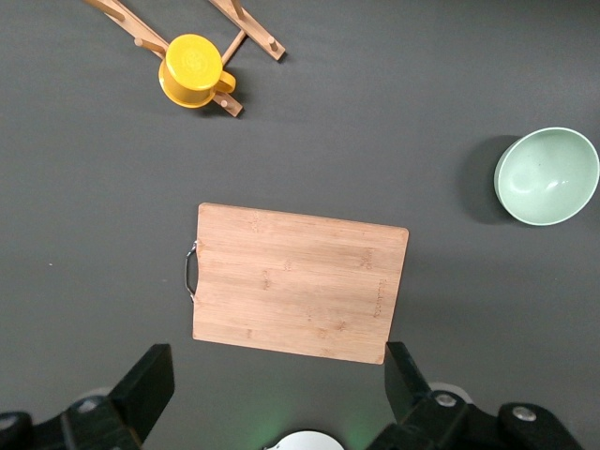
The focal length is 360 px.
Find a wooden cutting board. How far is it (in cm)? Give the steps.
Pixel: (298, 294)
Edge pixels: (197, 271), (396, 297)
Apparent size = √((396 - 197)² + (297 - 271)²) = 201 px
True size ≈ 32.5 cm
Distance from the camera = focal length · true size / apparent size = 360 · 32.5 / 201 = 58.2 cm
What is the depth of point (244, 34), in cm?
51.2
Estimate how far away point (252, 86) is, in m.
0.54
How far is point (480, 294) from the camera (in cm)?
58.8
